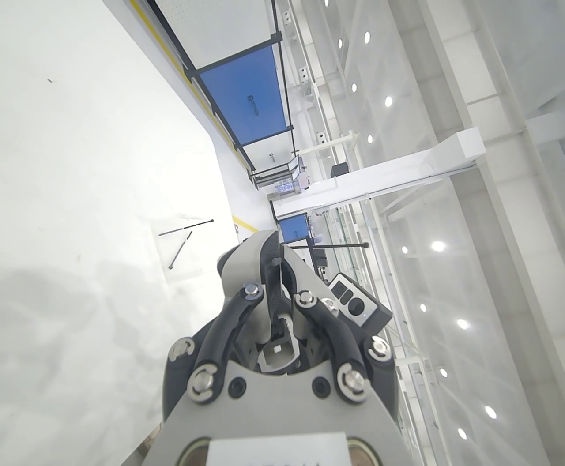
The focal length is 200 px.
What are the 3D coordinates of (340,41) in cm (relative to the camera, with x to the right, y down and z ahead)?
(136.4, -414.6, 419.5)

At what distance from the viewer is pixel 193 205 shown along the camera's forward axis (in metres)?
0.40

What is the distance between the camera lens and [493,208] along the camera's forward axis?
2.51 metres

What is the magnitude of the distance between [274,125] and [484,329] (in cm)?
412.2

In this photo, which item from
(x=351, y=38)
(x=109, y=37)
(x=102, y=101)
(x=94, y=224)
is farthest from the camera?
(x=351, y=38)

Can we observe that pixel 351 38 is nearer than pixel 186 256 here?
No

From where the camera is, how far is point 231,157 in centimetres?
234.1

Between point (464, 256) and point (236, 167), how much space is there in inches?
140.67

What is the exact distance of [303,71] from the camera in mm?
4189

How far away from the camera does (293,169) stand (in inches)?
110.86

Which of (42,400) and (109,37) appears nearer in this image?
(42,400)

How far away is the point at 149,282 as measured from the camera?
248 millimetres

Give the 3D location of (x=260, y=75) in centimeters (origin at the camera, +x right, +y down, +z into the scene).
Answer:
(-14.3, -149.4, 183.0)

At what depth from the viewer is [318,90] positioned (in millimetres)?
4326

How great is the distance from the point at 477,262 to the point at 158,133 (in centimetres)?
402.2

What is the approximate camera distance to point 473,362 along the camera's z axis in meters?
3.07

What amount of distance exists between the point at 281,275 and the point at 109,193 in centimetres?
23.3

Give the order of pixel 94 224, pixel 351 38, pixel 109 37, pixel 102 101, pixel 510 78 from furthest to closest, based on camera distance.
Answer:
pixel 351 38 > pixel 510 78 > pixel 109 37 > pixel 102 101 > pixel 94 224

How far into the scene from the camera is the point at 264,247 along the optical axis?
11.0 centimetres

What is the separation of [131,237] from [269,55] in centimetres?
213.3

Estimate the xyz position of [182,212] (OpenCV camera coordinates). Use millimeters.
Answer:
(-169, -42, 355)

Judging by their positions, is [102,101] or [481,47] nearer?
[102,101]

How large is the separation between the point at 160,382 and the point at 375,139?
185.49 inches
